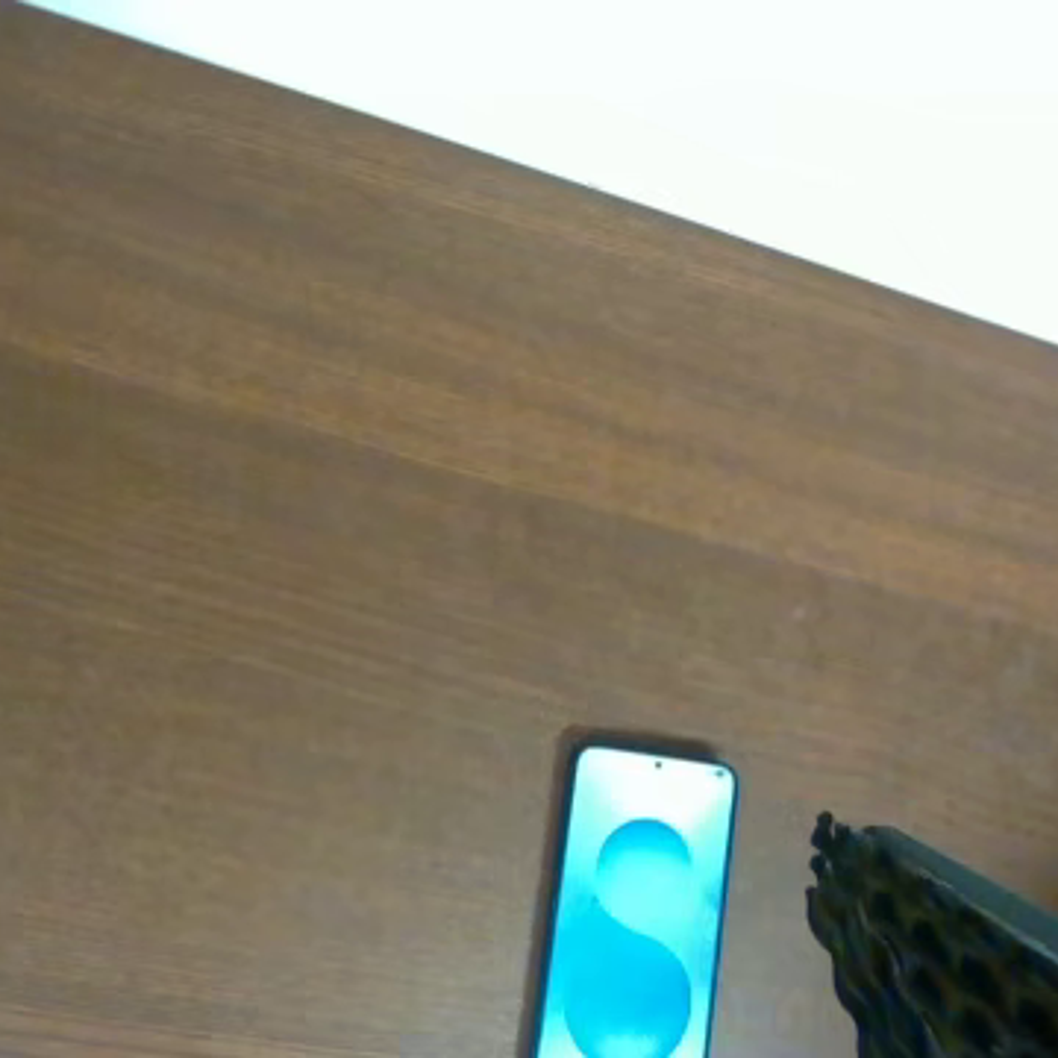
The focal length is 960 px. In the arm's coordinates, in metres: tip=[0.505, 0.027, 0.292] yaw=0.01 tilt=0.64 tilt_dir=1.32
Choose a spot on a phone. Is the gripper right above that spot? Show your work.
Phone: at (650, 797)
Going straight down, the gripper lands at: (254, 727)
Error right in the image ≈ 0.170 m
Error up in the image ≈ -0.030 m
Image right, in the arm's axes = (cos(yaw), sin(yaw)) = (cos(0.01), sin(0.01)) = (1.000, 0.010)
Image up, in the arm's axes = (-sin(yaw), cos(yaw)) = (-0.010, 1.000)
Move = error right * image right + error up * image up = 0.170 * (1.000, 0.010) + (-0.030) * (-0.010, 1.000) = (0.170, -0.028) m
New position = tip + move = (0.505, 0.027) + (0.170, -0.028) = (0.675, -0.001) m
Length of the move = sqrt(0.170^2 + (-0.028)^2) = 0.172 m
Lined up (within 0.02 m)? 0.172 >= 0.02, so no
